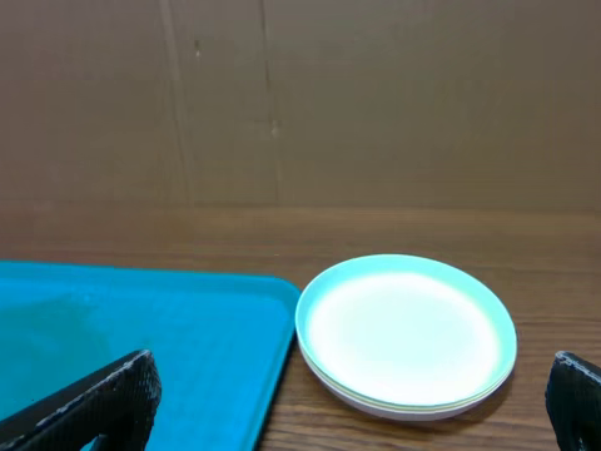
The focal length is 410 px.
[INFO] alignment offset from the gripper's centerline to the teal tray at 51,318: left 295 millimetres / down 178 millimetres
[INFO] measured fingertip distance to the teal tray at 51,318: 424 millimetres
